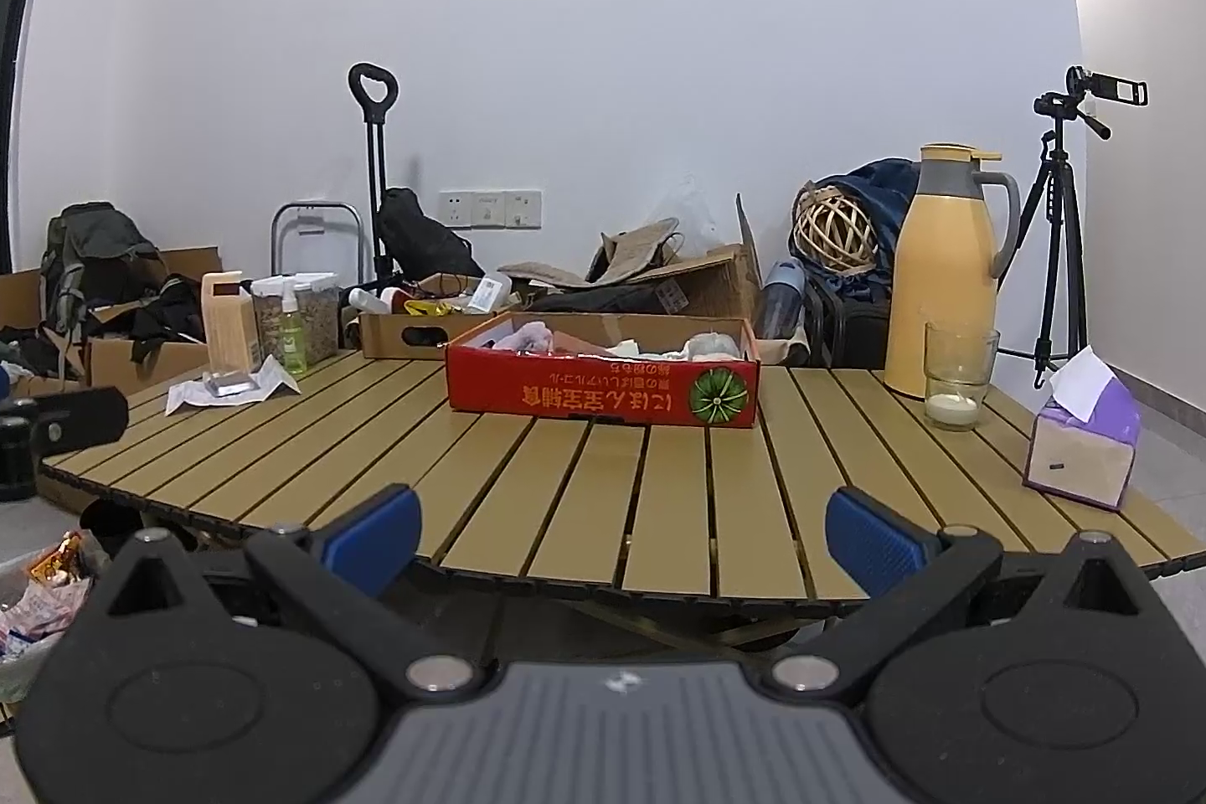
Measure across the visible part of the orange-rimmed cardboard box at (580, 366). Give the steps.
Actual size ≈ 32.4 cm
Opposite edges: (445, 360), (758, 374)
Size in pixels = √((758 - 445)² + (374 - 360)²) = 313 px
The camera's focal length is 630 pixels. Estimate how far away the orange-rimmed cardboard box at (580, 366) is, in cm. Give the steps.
Depth = focal length · actual size / size in pixels = 630 · 32.4 / 313 = 65.2 cm
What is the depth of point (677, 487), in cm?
49.2
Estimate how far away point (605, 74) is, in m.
1.324
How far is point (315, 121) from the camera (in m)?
1.397
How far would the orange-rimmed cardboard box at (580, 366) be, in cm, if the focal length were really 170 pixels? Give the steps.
Depth = focal length · actual size / size in pixels = 170 · 32.4 / 313 = 17.6 cm
